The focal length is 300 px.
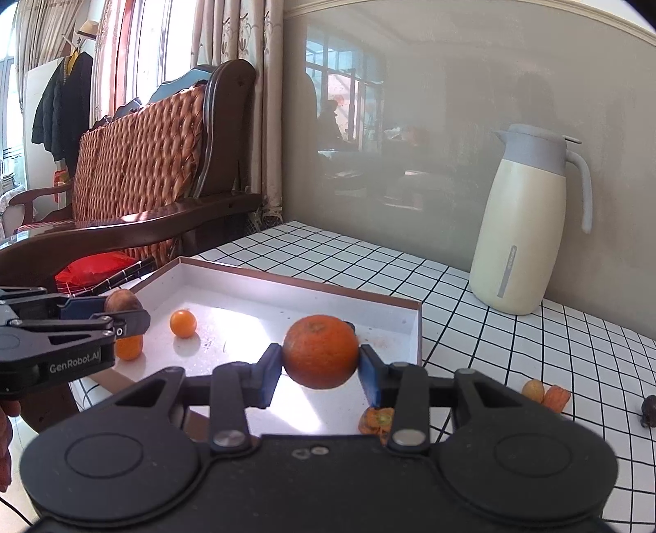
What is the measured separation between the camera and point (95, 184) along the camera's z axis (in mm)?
1073

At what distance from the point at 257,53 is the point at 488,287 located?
70.6 centimetres

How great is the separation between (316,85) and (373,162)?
0.761ft

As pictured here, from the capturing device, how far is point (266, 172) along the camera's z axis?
2.319 feet

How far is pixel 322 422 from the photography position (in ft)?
0.775

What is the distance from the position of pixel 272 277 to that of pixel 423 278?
252 millimetres

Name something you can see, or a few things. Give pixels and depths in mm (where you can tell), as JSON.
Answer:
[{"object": "dark fruit", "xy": [649, 410]}, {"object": "small yellow fruit", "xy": [534, 390], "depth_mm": 232}, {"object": "checked tablecloth", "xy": [513, 340], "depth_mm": 337}, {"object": "orange", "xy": [321, 351], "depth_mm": 128}, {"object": "cream jug", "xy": [529, 226], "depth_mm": 334}]

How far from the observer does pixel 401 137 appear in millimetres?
532

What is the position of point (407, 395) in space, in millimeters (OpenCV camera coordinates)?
(23, 31, 75)

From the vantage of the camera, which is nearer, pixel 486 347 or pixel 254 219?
pixel 486 347

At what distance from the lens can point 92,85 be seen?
4.154 feet

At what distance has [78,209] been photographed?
1301 millimetres

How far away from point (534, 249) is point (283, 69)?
0.671 meters

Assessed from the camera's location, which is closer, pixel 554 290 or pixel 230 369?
pixel 230 369

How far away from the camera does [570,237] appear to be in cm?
39.5

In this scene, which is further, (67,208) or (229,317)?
(67,208)

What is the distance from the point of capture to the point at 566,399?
0.695 feet

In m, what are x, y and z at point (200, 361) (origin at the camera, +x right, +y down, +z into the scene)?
(-0.123, 0.085, 0.288)
